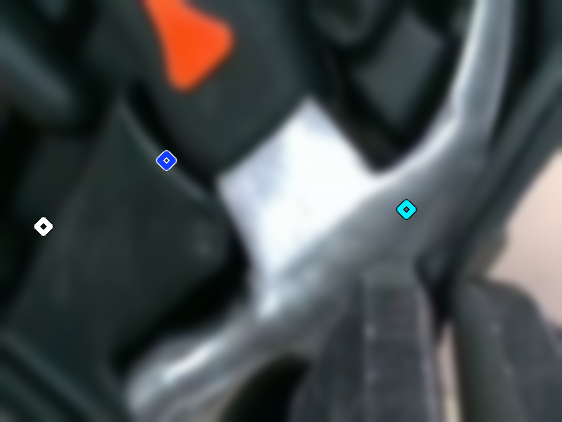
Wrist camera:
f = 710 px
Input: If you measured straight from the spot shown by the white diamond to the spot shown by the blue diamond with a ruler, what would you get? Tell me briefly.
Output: Close to 4.2cm.
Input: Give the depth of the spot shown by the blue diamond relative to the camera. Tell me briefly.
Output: Somewhere near 14.1cm.
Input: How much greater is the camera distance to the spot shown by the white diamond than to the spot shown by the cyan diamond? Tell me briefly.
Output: By about 6.1cm.
